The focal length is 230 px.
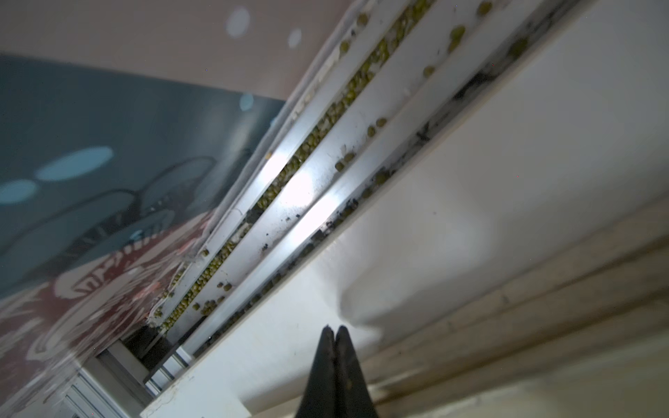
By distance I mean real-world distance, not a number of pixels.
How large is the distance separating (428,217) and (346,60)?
0.279 ft

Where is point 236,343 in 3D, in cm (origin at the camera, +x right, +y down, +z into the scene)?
(-5.4, 7.2, 13.0)

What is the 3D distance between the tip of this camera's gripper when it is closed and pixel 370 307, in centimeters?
1.9

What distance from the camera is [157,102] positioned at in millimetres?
70

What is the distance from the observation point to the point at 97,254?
0.101 m

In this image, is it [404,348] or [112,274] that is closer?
[404,348]

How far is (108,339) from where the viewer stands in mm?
200

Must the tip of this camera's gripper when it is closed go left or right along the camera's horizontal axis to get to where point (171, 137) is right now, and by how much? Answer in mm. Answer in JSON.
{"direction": "left", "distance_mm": 58}

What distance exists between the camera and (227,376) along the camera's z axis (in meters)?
0.142

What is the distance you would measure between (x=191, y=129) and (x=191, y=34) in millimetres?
35

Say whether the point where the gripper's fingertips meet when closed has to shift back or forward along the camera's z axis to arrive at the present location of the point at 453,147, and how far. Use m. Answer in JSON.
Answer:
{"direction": "back", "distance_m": 0.024}

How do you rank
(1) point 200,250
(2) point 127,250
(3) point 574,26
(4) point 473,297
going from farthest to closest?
(1) point 200,250 → (2) point 127,250 → (4) point 473,297 → (3) point 574,26

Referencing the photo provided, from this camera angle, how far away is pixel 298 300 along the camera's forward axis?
4.25 inches

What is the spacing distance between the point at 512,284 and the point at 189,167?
0.134m

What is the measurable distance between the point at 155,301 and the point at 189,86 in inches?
9.04

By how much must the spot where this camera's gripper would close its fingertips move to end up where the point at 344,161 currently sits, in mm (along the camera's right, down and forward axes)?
(6, -73, 35)

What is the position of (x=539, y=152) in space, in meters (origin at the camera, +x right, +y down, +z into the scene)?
(0.058, -0.014, 0.066)

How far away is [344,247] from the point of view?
0.093 m

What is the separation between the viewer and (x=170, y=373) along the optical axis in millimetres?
197

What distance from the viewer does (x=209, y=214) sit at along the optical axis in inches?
6.51

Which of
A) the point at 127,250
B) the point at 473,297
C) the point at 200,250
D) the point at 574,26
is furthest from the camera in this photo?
the point at 200,250

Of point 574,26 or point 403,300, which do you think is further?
point 403,300

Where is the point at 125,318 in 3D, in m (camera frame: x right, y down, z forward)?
(-0.171, 0.088, 0.193)

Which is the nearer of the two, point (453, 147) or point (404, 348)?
point (453, 147)

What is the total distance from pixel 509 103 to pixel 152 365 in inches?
13.46

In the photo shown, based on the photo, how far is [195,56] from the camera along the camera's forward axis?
68 mm

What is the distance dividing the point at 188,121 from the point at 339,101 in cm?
7.5
